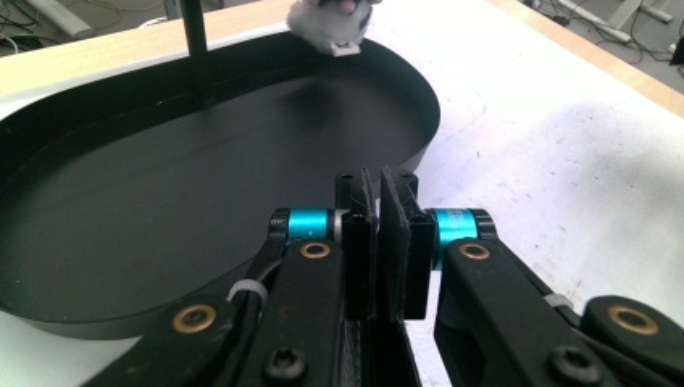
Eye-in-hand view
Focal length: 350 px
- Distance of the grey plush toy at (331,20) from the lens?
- 23.9 cm.
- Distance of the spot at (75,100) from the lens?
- 20.8 cm.
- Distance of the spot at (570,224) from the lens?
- 25.8 cm.
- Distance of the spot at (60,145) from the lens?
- 21.2 cm.
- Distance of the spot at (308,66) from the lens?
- 30.3 cm.
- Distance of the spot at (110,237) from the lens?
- 18.9 cm.
